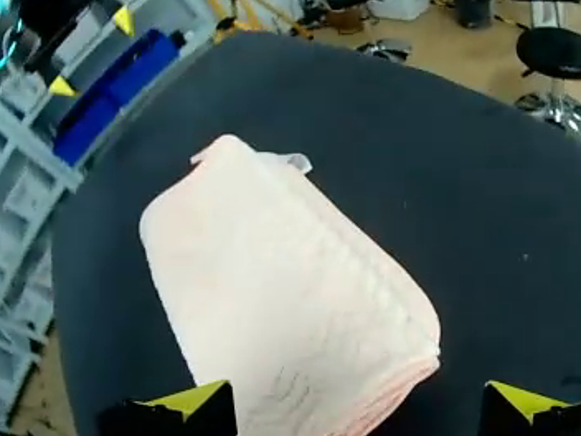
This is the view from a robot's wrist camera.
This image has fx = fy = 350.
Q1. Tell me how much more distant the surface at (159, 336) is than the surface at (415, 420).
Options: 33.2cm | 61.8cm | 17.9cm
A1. 17.9cm

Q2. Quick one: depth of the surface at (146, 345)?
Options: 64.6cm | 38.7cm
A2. 38.7cm

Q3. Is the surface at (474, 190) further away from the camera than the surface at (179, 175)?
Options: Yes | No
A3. No

